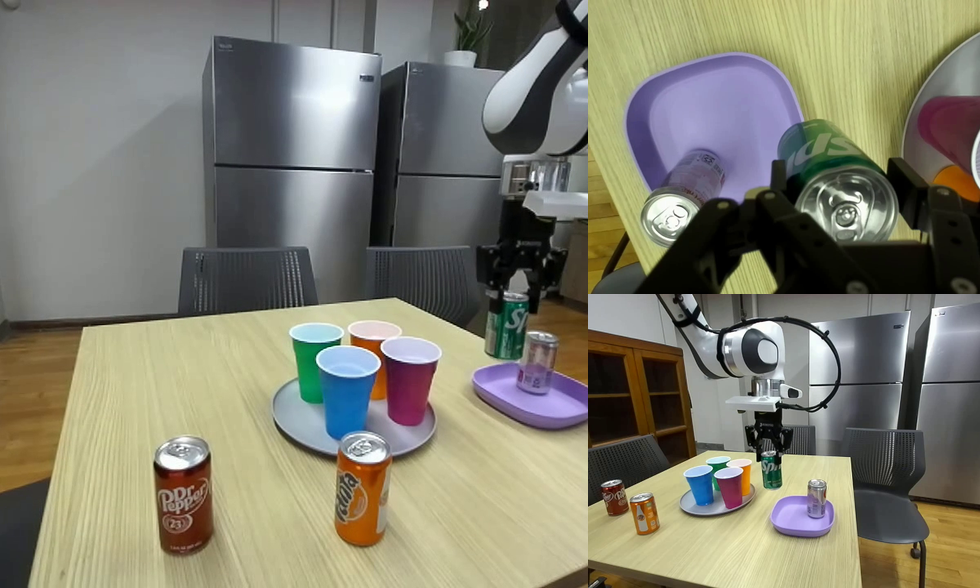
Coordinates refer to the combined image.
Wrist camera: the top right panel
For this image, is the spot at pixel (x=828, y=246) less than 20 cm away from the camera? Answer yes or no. yes
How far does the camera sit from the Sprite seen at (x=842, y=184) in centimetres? about 14.9 cm
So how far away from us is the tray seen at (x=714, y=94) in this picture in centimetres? about 32.9 cm
